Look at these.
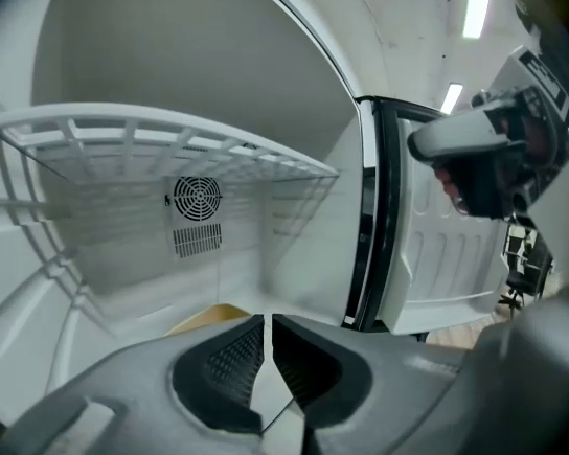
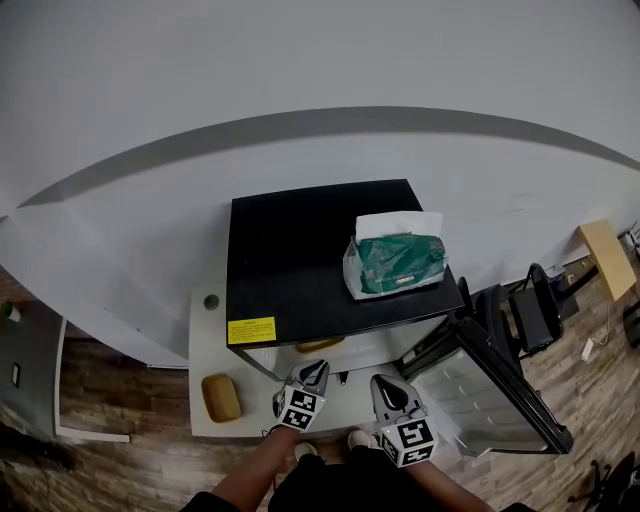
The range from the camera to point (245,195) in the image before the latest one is 326 mm.
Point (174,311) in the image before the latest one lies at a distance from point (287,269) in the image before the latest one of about 253 mm.
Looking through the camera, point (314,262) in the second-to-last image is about 327 mm away.
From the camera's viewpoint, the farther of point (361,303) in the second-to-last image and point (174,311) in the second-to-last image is point (361,303) in the second-to-last image.
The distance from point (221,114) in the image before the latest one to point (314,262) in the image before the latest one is 332 mm.
